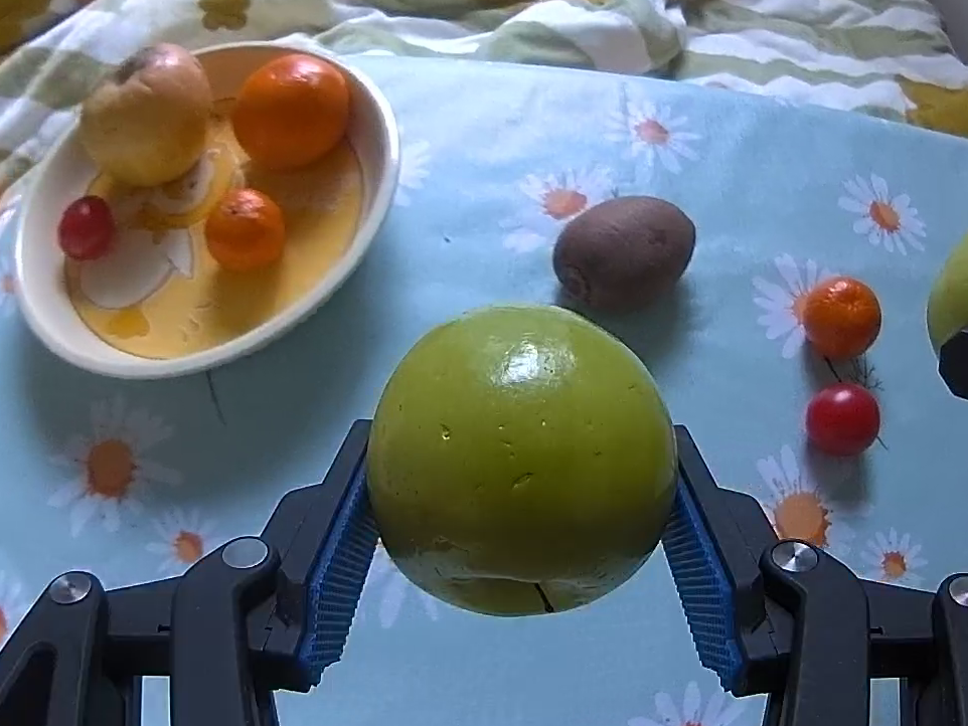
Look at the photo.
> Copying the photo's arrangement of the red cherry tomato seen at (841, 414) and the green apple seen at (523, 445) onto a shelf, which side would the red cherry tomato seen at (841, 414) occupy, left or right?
right
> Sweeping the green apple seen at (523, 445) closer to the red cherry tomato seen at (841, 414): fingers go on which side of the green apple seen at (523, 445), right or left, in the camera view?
left
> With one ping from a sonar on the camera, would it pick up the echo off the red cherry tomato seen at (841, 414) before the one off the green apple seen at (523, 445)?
no
